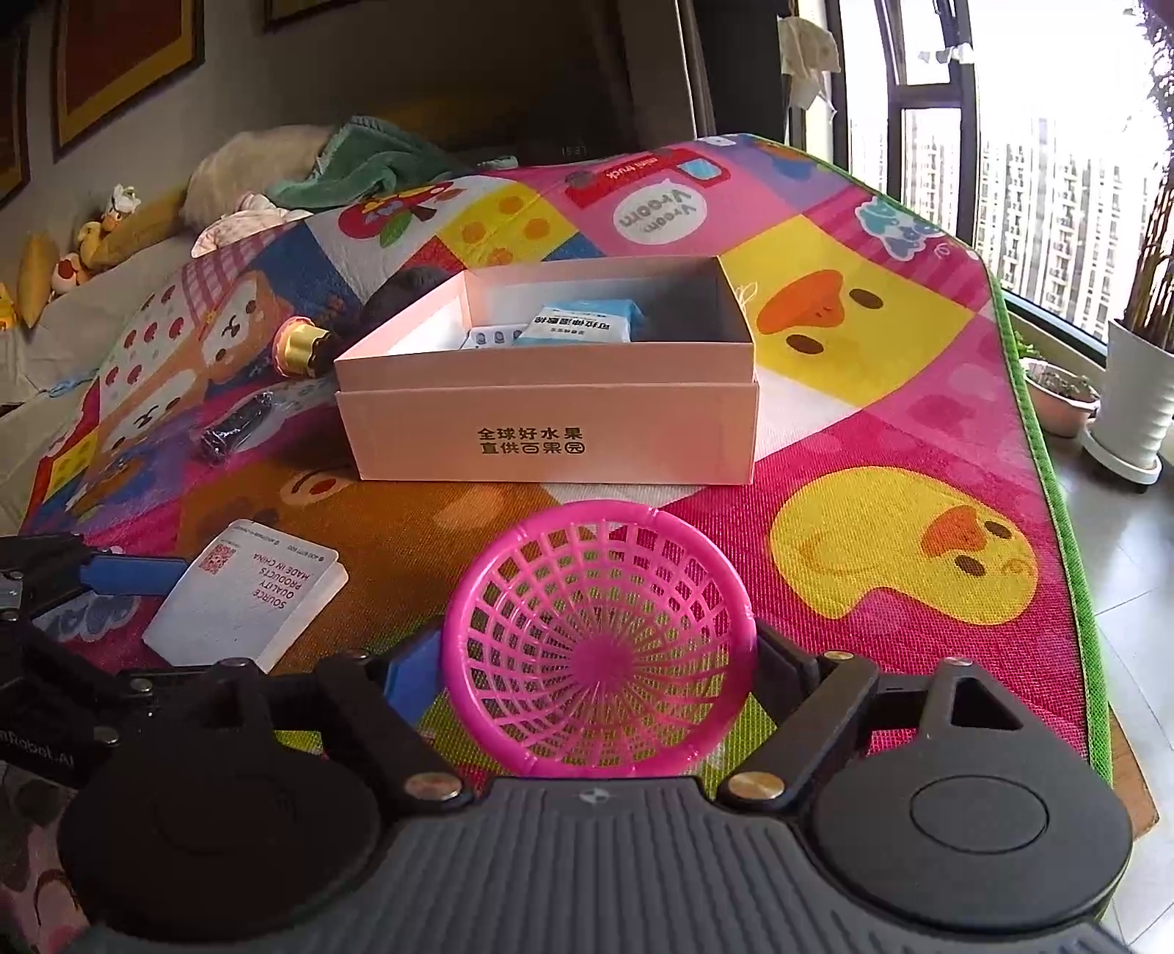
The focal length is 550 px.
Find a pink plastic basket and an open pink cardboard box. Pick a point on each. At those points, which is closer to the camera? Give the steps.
Pink plastic basket: at (594, 646), depth ≈ 13.2 cm
Open pink cardboard box: at (543, 434), depth ≈ 24.4 cm
Depths: 13.2 < 24.4
Closer: pink plastic basket
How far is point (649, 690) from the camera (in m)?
0.125
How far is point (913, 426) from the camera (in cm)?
28.5
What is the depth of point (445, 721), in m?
0.158
